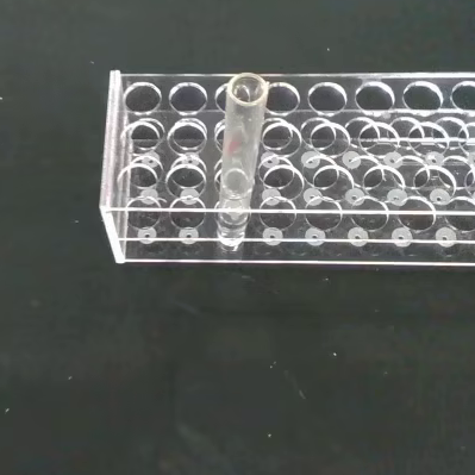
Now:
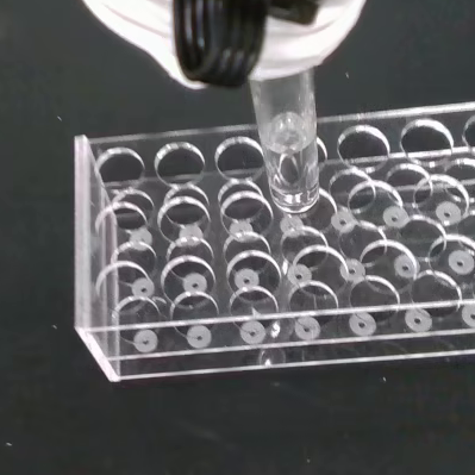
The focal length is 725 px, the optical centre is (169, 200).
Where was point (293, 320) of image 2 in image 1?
[262, 228]
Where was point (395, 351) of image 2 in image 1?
[337, 258]
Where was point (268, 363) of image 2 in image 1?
[240, 259]
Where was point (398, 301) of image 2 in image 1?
[340, 217]
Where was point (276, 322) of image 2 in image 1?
[249, 227]
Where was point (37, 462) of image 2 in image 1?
[58, 316]
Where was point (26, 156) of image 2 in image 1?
[64, 90]
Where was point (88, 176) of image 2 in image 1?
[118, 100]
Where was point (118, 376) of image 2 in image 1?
[124, 258]
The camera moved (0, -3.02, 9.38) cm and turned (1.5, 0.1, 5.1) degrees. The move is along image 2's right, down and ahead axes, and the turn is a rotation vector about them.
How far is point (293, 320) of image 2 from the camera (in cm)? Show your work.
Match in image 1: (262, 228)
Lens distortion: small
With the camera's turn undone = (262, 228) rotated by (-1.5, -0.1, -5.1) degrees = (264, 239)
Shift in y = 239 − 320 = -81 px
Pixels from centre = 239 − 200 = 39 px
Depth = (focal length × move down − pixels from centre × move ahead) ÷ shift = (725 × (-3.02) − 39 × 9.38) ÷ (-81) = (-2189.5 − 365.82) ÷ (-81) = -2555.32 ÷ (-81) = 31.5 cm
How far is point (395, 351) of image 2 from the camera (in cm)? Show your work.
Match in image 1: (337, 258)
Lens distortion: small
With the camera's turn undone = (337, 258) rotated by (-1.5, -0.1, -5.1) degrees = (341, 262)
Shift in y = 262 − 351 = -89 px
Pixels from centre = 262 − 200 = 62 px
Depth = (focal length × move down − pixels from centre × move ahead) ÷ shift = (725 × (-3.02) − 62 × 9.38) ÷ (-89) = (-2189.5 − 581.56) ÷ (-89) = -2771.06 ÷ (-89) = 31.1 cm
